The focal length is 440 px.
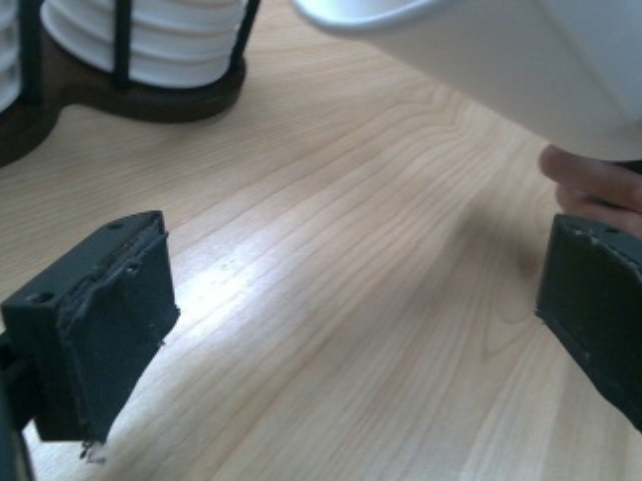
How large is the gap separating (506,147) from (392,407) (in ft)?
0.861

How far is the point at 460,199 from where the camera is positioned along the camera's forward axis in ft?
0.888

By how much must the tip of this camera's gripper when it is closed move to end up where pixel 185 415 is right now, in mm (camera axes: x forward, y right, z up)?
(24, -47, -57)

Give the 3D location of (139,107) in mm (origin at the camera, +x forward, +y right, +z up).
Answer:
(195, -81, 60)

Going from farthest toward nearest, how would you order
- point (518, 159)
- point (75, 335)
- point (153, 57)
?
1. point (518, 159)
2. point (153, 57)
3. point (75, 335)

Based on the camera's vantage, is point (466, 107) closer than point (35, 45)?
No

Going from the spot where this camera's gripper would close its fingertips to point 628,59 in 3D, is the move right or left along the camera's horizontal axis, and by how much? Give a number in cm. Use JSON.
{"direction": "right", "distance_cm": 5.6}

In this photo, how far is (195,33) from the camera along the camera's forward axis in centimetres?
18.8

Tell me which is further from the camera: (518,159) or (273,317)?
(518,159)

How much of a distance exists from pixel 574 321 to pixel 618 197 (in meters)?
0.127

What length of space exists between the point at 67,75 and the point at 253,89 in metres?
0.099

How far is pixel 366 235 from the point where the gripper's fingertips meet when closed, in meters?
0.108

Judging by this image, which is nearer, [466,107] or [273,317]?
[273,317]

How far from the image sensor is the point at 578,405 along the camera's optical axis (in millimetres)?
199

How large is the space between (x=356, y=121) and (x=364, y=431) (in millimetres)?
191

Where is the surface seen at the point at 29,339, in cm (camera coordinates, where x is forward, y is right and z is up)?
(6.4, -4.3, -1.5)

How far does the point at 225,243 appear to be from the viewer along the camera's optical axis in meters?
0.177

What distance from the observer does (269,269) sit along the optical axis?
0.584 feet

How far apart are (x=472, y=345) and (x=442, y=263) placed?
46 mm

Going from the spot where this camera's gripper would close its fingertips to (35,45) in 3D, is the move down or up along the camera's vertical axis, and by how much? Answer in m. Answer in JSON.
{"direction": "up", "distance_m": 0.063}

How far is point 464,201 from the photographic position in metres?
0.270

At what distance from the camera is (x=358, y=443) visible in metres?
0.147

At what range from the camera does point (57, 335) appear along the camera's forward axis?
0.211 feet

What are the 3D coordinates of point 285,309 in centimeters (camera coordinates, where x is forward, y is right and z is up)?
(16.9, -1.3, -2.7)

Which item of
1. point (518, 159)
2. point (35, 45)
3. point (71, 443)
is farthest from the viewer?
point (518, 159)

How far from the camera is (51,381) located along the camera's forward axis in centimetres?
6.7

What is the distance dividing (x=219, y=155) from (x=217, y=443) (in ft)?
0.423
